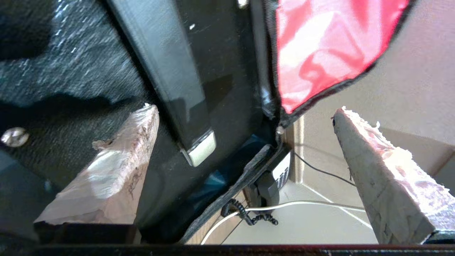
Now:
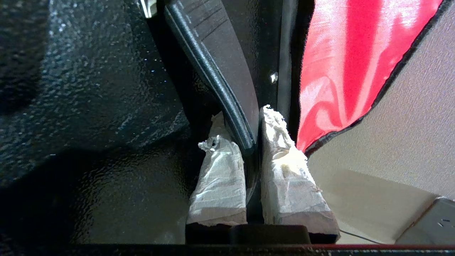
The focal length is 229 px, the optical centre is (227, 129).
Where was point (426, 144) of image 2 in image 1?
[446, 90]
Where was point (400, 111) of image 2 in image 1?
[418, 54]
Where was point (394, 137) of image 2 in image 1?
[411, 84]
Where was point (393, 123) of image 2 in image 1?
[410, 69]
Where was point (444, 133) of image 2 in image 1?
out of view
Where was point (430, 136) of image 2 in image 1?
[451, 80]
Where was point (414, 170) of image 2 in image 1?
[432, 120]
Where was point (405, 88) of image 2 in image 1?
[424, 26]
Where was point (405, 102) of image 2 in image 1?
[424, 43]
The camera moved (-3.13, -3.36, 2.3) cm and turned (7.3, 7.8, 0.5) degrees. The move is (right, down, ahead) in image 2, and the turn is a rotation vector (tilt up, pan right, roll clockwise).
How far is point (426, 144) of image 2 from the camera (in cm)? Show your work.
In image 1: (446, 90)
Lens distortion: small
Without the rotation = (446, 90) rotated by (-7.3, -7.8, -0.5) degrees = (390, 121)
Parallax in x = 390 − 426 = -36 px
Pixels from centre = 390 − 227 = 163 px
Depth = (focal length × move right − pixels from centre × move ahead) ÷ parallax = (229 × (-3.13) − 163 × 2.3) ÷ (-36) = (-716.77 − 374.9) ÷ (-36) = -1091.67 ÷ (-36) = 30.3 cm
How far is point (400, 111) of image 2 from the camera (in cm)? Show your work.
In image 1: (418, 54)
Lens distortion: small
Without the rotation = (418, 54) rotated by (-7.3, -7.8, -0.5) degrees = (365, 89)
Parallax in x = 365 − 400 = -35 px
Pixels from centre = 365 − 227 = 138 px
Depth = (focal length × move right − pixels from centre × move ahead) ÷ parallax = (229 × (-3.13) − 138 × 2.3) ÷ (-35) = (-716.77 − 317.4) ÷ (-35) = -1034.17 ÷ (-35) = 29.5 cm
